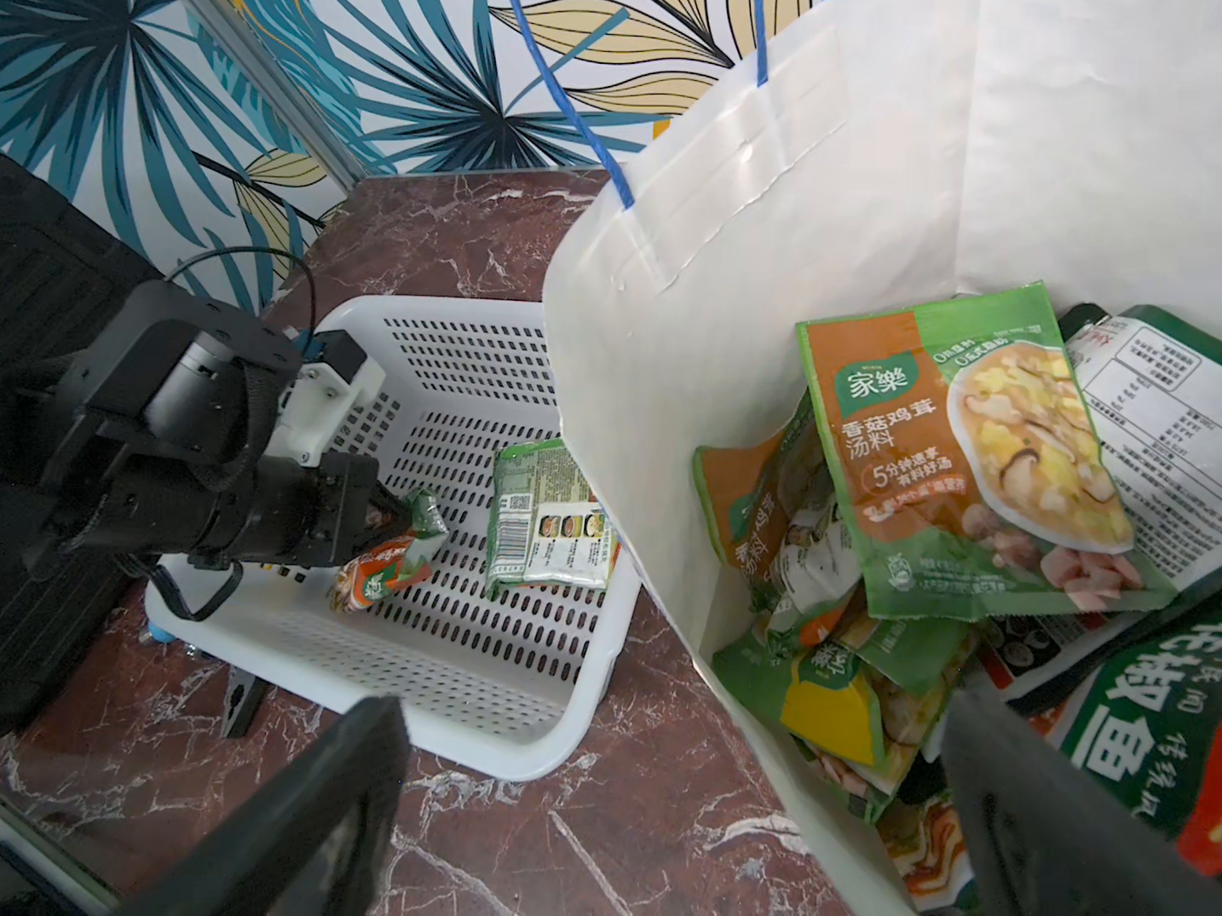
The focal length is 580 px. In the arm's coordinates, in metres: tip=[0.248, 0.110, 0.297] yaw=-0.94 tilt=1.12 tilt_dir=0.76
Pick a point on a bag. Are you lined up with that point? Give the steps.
Bag: at (1107, 116)
Going straight down, the gripper lands at: (808, 814)
Error right in the image ≈ 0.171 m
Error up in the image ≈ 0.219 m
Image right, in the arm's axes = (cos(yaw), sin(yaw)) = (cos(-0.94), sin(-0.94)) = (0.590, -0.808)
Image up, in the arm's axes = (-sin(yaw), cos(yaw)) = (0.808, 0.590)
Move = error right × image right + error up × image up = 0.171 × (0.590, -0.808) + 0.219 × (0.808, 0.590) = (0.278, -0.009) m
Target = tip + move = (0.248, 0.110) + (0.278, -0.009) = (0.526, 0.101) m
Distance to move = √(0.278² + (-0.009)²) = 0.278 m
Lined up (within 0.02 m)? 0.278 ≥ 0.02, so no
